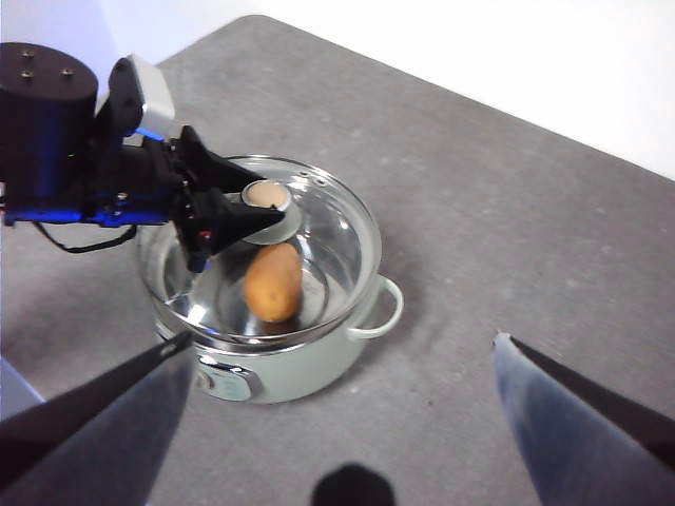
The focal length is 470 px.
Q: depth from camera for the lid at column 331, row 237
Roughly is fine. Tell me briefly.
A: About 541mm from the camera.
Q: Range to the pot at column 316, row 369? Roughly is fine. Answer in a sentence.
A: Its depth is about 468mm.
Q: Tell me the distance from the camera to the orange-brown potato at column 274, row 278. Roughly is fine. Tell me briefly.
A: 500mm or so.
